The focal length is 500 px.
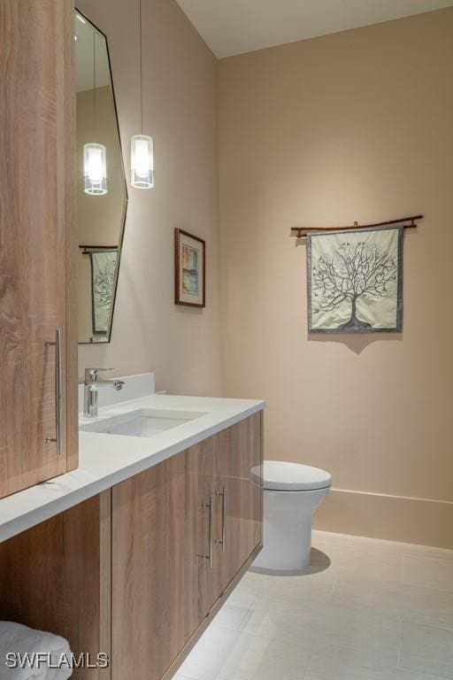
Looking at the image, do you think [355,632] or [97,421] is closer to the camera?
[97,421]

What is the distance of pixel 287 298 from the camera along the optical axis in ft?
9.66

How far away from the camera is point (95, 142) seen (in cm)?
182

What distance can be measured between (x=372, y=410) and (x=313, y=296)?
721 millimetres

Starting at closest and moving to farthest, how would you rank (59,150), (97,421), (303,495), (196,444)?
(59,150) → (196,444) → (97,421) → (303,495)

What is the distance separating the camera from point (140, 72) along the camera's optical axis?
7.09ft

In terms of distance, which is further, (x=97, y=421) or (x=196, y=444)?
(x=97, y=421)

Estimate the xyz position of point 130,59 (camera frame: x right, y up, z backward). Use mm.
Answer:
(-401, 1170, -2086)

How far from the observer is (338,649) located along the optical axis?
1.80m

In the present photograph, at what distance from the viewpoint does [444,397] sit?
2635 millimetres

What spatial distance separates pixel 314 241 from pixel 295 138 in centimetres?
62

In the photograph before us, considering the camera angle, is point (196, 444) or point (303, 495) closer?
point (196, 444)

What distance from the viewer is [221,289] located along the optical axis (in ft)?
10.2

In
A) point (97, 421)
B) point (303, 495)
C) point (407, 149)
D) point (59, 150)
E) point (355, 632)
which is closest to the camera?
point (59, 150)

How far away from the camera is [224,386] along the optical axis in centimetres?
310

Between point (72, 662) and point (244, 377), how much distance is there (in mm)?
2200

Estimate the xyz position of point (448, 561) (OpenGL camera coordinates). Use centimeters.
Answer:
(111, -111, -250)

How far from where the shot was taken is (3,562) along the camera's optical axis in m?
1.01

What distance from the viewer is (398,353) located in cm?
272

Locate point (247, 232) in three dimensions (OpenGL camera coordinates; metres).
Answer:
(0.13, 0.65, -3.04)

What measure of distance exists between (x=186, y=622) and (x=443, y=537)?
1.88 m

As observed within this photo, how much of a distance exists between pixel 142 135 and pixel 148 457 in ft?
4.58

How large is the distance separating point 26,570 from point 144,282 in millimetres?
1397
